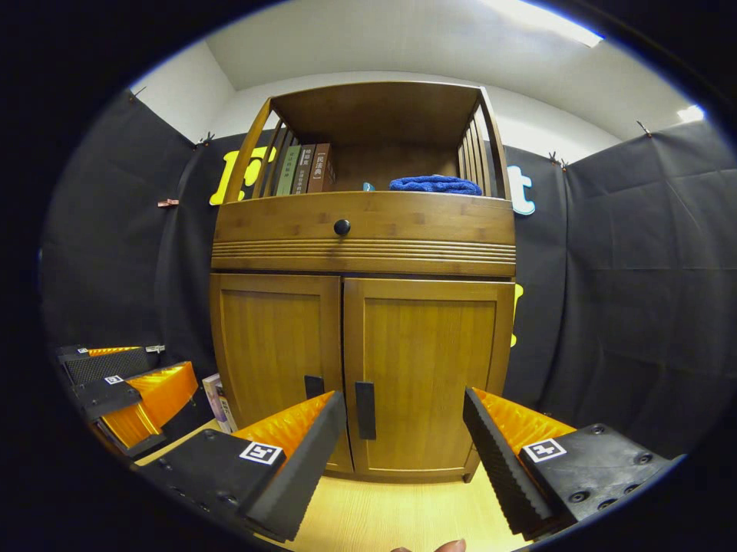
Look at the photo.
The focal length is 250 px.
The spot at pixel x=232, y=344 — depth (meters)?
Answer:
0.406 meters
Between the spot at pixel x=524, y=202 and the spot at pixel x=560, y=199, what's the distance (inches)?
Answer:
10.7 inches
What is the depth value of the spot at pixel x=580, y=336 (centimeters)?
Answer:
77.7 centimeters
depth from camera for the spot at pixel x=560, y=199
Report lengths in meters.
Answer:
0.939 meters
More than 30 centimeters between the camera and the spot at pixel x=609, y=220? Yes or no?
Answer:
yes
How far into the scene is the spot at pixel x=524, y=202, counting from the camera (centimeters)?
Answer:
93.8 centimeters
